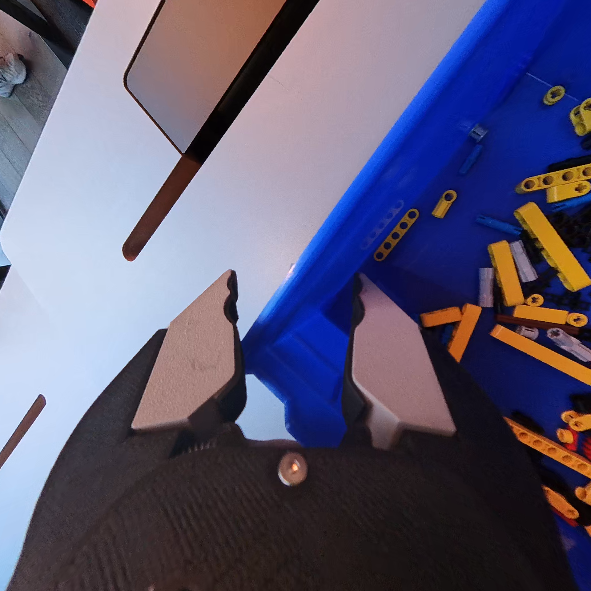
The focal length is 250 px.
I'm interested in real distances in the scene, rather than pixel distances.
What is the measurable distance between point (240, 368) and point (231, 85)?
223mm

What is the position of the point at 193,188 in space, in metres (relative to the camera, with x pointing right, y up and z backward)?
(-0.089, 0.094, -0.216)

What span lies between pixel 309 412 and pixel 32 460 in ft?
1.930

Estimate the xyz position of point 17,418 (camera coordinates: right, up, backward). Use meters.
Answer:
(-0.466, -0.206, -0.415)

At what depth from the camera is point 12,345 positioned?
38.6cm

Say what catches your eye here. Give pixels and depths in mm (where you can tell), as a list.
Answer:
- blue bin [400,179]
- white table [96,207]: 256 mm

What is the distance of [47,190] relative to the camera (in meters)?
0.275

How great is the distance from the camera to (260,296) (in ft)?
0.693

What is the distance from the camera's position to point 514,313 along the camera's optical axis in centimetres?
15.0

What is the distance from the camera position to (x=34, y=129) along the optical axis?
131.1 cm

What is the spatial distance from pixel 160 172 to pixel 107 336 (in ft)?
0.618

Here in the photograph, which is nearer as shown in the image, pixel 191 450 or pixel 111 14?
pixel 191 450

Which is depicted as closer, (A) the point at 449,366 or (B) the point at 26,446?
(A) the point at 449,366

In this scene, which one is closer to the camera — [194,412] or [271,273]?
[194,412]

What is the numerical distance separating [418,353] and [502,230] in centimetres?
12.0

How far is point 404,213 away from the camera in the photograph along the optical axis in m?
0.162

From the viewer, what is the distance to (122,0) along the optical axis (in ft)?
0.696

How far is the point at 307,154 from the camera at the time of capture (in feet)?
0.598
